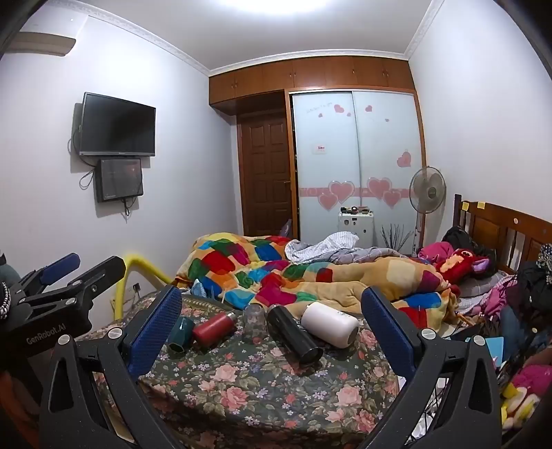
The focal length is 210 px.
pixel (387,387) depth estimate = 31.3 cm
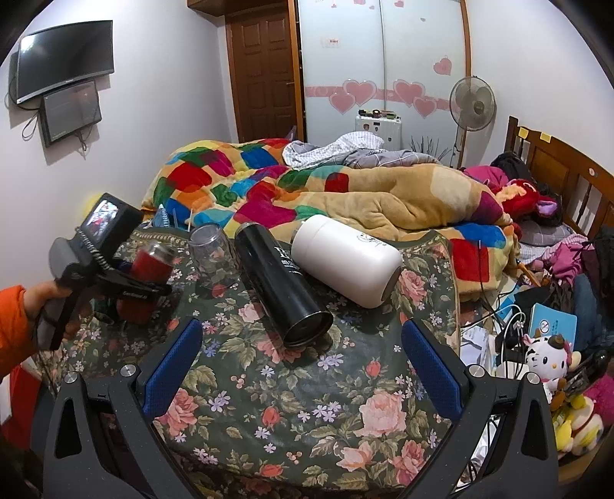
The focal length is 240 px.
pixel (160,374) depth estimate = 7.1 cm
